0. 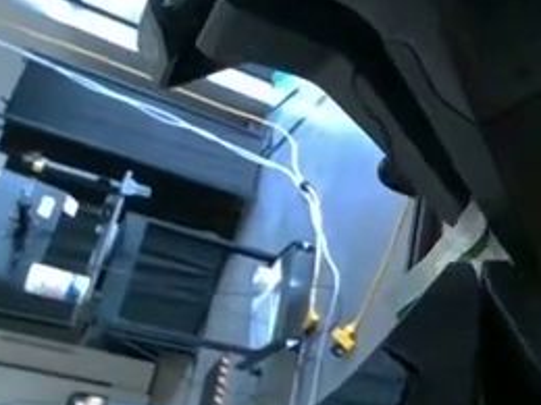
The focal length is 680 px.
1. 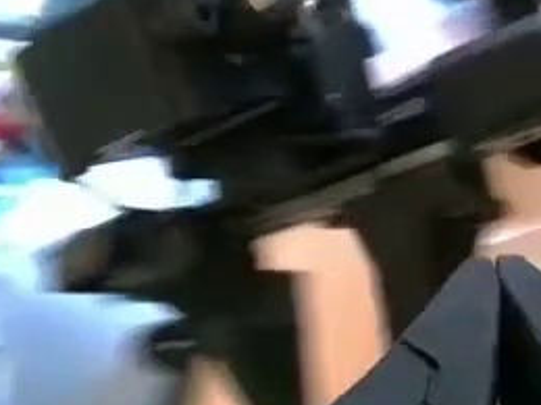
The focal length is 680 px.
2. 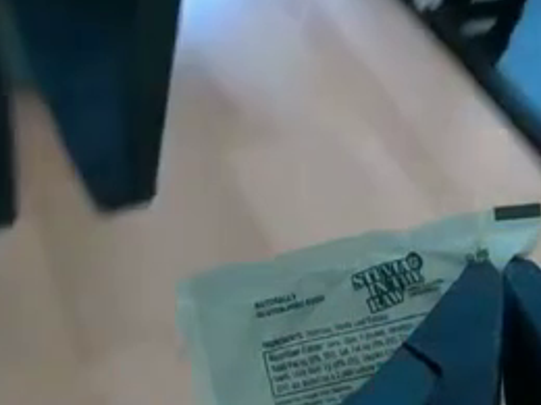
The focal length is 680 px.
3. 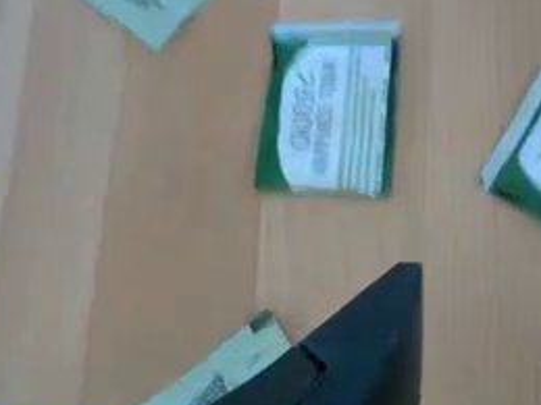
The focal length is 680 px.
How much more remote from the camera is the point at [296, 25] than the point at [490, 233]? approx. 0.1 ft
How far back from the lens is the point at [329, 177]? approx. 0.6 ft
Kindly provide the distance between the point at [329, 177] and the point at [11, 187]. approx. 0.3 ft
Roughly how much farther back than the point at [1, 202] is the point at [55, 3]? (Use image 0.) approx. 3.6 ft
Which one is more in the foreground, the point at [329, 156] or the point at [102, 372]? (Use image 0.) the point at [329, 156]
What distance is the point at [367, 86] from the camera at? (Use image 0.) approx. 0.4 ft
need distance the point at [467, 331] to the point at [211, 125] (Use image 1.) approx. 0.4 ft
